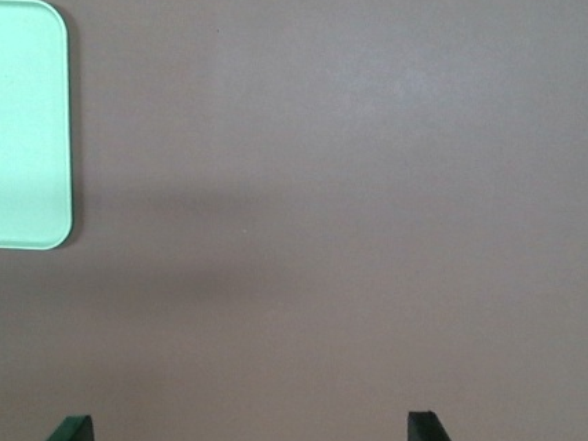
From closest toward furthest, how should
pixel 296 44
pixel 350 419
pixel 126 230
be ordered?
pixel 296 44, pixel 126 230, pixel 350 419

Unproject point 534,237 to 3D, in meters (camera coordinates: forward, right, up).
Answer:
(0.595, 0.268, -0.019)

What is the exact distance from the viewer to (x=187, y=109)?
57.1 cm

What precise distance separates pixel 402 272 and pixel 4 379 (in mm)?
488

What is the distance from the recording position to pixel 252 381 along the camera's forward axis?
627 mm

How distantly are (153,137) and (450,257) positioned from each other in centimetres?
35.4

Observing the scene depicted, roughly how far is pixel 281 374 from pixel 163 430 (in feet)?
0.532

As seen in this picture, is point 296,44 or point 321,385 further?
point 321,385

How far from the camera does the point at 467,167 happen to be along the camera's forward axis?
0.581 metres

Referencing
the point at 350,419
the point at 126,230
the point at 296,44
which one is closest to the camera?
the point at 296,44

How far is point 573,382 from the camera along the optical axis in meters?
0.626

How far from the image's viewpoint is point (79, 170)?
58.2cm

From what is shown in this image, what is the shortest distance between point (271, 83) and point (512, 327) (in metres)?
0.388

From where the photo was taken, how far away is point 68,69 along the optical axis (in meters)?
0.563

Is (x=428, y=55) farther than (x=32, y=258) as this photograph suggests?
No

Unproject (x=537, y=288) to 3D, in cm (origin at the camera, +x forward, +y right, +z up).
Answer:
(60.5, 27.7, -7.8)

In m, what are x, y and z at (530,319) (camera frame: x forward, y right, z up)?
(0.612, 0.272, -0.113)

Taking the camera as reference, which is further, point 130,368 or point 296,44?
point 130,368

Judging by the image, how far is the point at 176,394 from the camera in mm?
630

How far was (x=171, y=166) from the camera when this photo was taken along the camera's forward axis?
582mm

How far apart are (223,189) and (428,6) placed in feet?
0.945

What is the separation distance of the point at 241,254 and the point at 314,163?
13.0 cm

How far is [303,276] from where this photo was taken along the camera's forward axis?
0.603 metres
